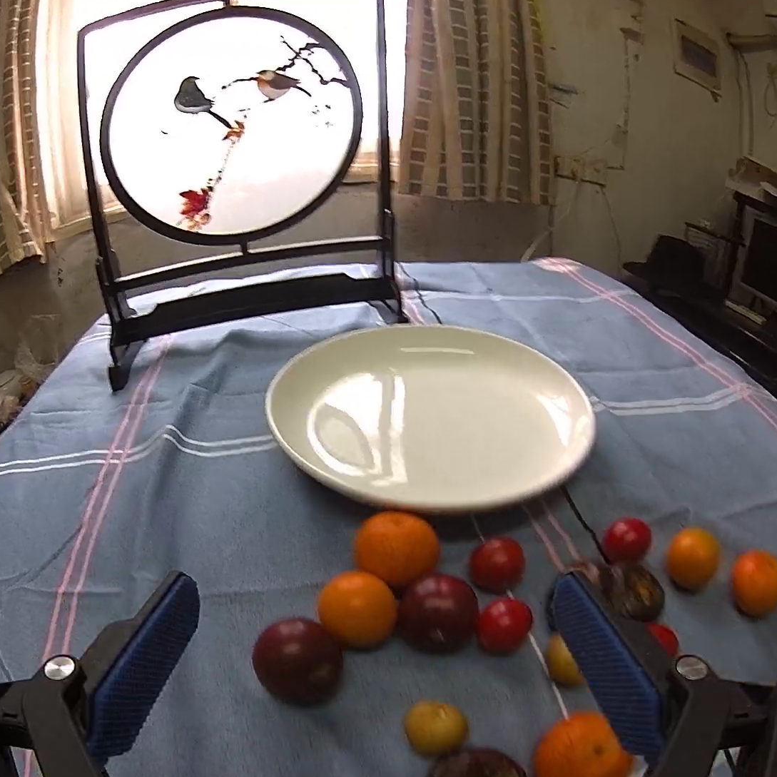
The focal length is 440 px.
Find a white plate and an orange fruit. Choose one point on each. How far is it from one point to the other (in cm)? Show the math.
White plate: at (411, 418), depth ≈ 35.5 cm
Orange fruit: at (395, 546), depth ≈ 21.9 cm
Difference in the image plane ≈ 7.8 cm
Depth difference = 35.5 - 21.9 = 13.6 cm
Distance = √(difference in the image plane² + depth difference²) = √(7.8² + 13.6²) = 15.7 cm
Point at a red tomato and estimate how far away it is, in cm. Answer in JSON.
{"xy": [506, 621], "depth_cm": 19.2}
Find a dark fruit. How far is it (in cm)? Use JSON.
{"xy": [296, 659], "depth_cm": 16.9}
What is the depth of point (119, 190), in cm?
35.3
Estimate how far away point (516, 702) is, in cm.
17.6
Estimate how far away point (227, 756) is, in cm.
15.4
